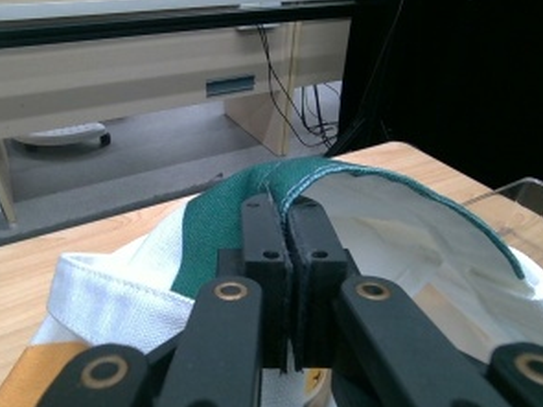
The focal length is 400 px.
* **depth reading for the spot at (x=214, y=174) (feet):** 5.7
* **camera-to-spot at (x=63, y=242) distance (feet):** 1.5
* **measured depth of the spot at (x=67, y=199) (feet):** 5.0
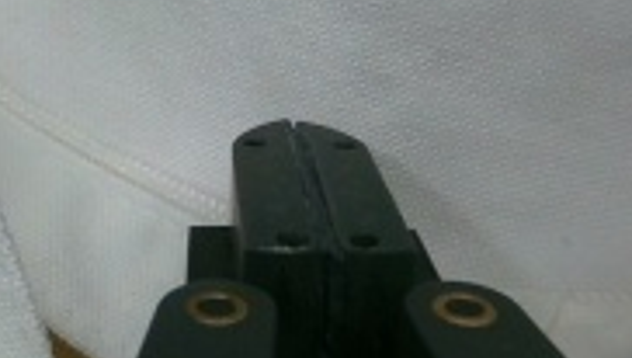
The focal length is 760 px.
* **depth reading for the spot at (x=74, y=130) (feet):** 0.4
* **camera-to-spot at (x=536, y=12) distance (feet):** 0.4
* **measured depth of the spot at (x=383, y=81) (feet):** 0.3
